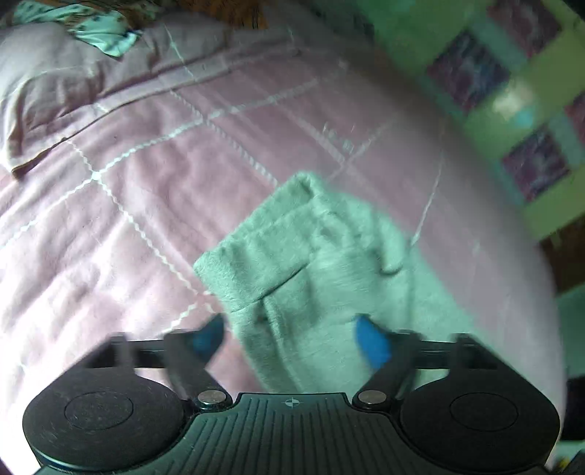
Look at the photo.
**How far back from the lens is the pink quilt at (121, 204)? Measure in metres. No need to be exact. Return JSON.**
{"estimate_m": 0.19}

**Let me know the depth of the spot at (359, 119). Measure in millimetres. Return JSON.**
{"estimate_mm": 453}

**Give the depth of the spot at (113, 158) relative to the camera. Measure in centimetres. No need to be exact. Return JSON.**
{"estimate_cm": 20}

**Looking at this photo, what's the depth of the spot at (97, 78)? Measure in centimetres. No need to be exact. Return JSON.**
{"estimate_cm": 20}

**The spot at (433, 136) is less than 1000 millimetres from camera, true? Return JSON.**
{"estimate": true}

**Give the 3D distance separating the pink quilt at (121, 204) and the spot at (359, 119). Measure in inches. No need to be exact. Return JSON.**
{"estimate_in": 17}

